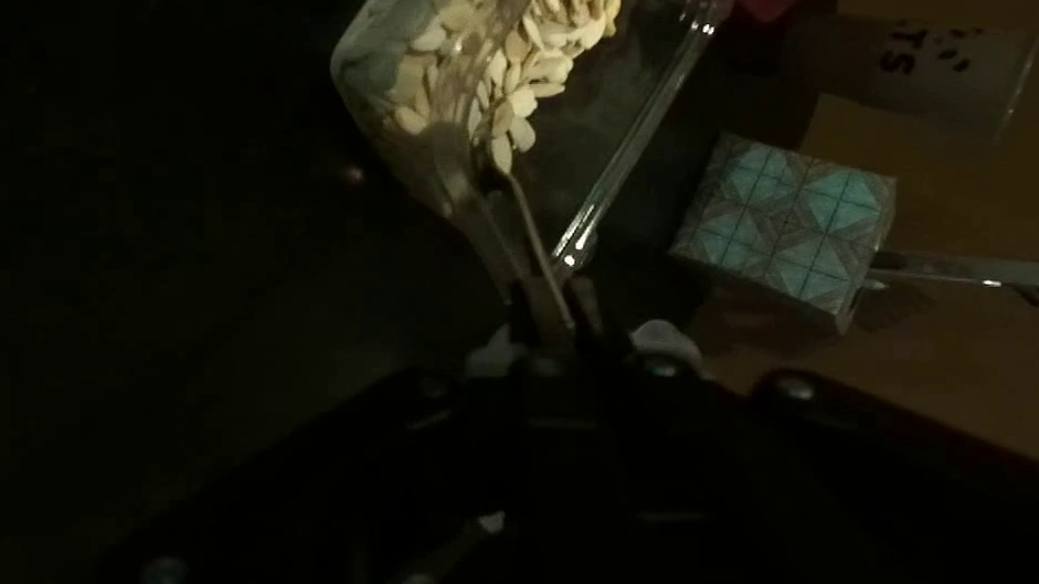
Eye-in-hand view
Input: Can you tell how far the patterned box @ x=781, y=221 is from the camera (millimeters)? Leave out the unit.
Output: 604
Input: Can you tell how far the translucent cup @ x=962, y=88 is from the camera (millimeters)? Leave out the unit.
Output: 611
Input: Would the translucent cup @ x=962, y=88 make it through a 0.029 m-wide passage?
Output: No
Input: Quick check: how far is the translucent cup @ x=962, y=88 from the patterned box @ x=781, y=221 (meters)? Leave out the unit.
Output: 0.172
